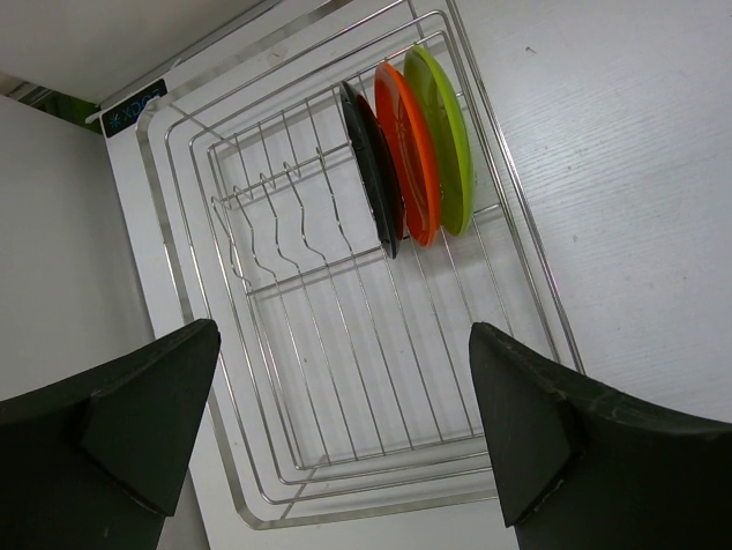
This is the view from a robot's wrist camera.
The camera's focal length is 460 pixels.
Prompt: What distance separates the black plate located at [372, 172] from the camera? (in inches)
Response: Estimated at 12.5 inches.

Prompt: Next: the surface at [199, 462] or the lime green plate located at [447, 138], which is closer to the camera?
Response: The lime green plate located at [447, 138] is nearer the lens.

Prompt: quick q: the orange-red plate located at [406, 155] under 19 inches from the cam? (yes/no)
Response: yes

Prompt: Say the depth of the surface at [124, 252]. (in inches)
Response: It's roughly 23.3 inches from the lens.

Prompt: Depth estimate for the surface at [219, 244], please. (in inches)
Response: The depth is 20.7 inches.

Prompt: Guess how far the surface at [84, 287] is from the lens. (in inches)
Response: Around 21.2 inches.

